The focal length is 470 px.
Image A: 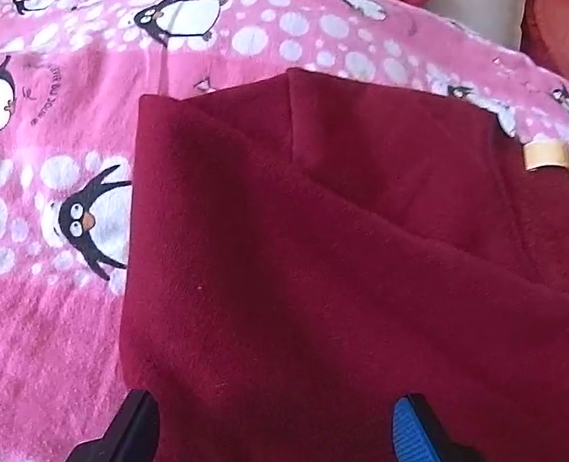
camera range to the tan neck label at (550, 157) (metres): 0.225
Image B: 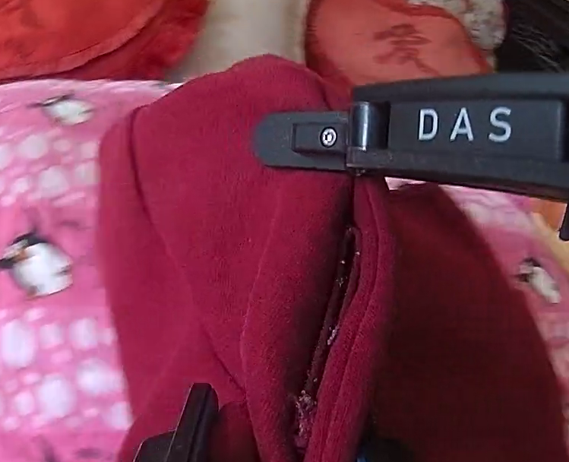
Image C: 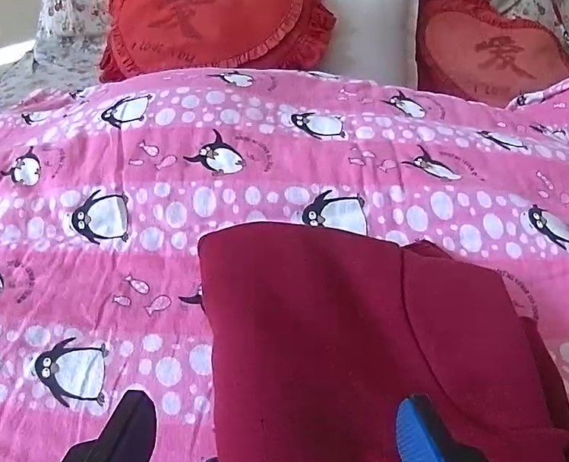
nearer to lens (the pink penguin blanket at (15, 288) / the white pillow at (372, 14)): pink penguin blanket
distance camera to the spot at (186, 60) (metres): 0.727
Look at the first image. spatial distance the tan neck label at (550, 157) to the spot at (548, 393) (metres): 0.128
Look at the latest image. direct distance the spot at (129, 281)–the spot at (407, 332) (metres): 0.203
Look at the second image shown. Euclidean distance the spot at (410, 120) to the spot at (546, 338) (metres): 0.339
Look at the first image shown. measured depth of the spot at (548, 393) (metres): 0.165
